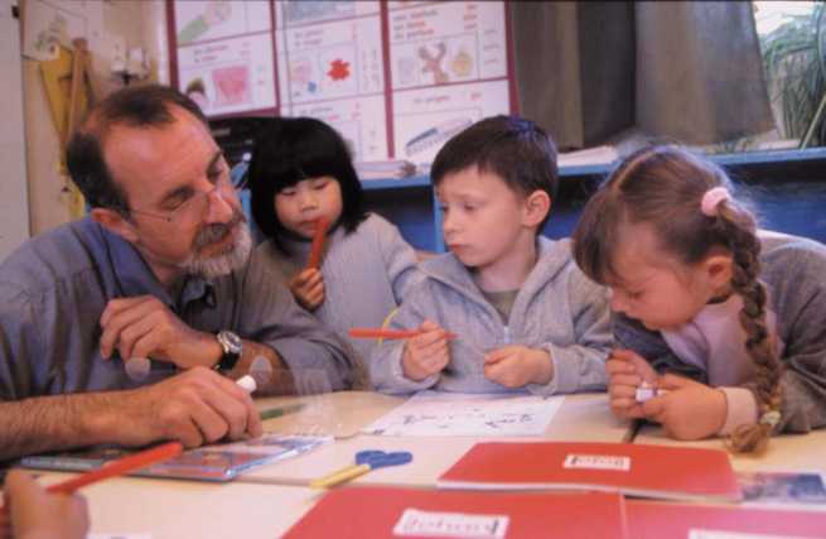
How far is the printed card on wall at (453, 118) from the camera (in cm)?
227.3
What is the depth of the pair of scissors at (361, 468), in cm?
81.3
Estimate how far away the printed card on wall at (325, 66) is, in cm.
226.2
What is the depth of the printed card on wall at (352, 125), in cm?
235.0
